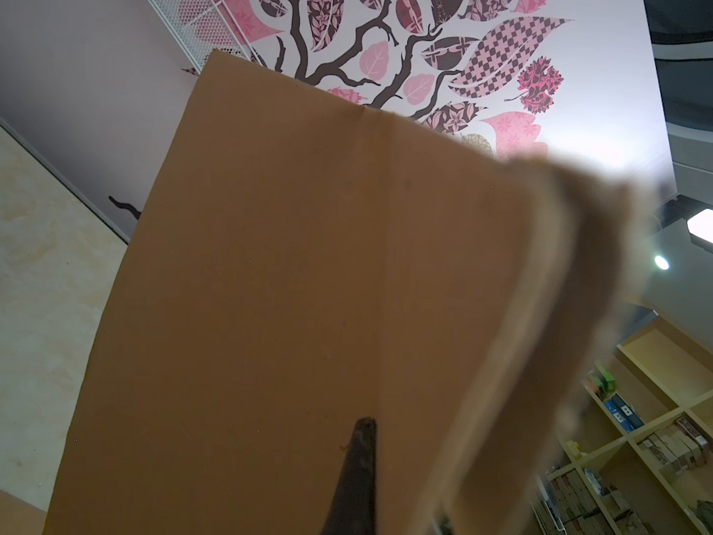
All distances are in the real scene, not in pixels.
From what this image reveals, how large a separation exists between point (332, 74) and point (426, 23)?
0.168 meters

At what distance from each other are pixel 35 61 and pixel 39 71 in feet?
0.041

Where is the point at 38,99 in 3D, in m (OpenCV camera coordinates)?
(-0.492, -0.245, 0.531)

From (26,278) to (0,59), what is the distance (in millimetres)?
335

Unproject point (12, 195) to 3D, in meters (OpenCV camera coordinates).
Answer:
(-0.448, -0.089, 0.455)

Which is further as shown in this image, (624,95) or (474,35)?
(624,95)

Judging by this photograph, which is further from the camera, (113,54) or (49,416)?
(113,54)

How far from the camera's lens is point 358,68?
53.6cm

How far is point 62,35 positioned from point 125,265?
0.583 metres

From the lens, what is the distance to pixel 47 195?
0.496 metres

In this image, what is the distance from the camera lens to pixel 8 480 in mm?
329

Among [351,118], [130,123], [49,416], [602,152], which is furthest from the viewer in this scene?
[602,152]

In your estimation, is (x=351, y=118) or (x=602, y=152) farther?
(x=602, y=152)

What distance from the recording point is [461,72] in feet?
1.788

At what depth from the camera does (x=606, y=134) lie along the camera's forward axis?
0.601m

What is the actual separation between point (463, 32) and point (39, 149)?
28.20 inches

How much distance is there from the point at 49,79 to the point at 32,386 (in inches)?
16.97

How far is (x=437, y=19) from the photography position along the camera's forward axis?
0.509 metres

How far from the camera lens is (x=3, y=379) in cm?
35.8

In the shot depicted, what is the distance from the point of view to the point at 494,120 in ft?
1.913

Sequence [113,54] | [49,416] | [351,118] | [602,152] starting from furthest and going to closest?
[602,152]
[113,54]
[49,416]
[351,118]

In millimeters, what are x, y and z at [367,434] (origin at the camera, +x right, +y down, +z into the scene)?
(3, 37, 81)

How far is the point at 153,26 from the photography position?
0.496 meters
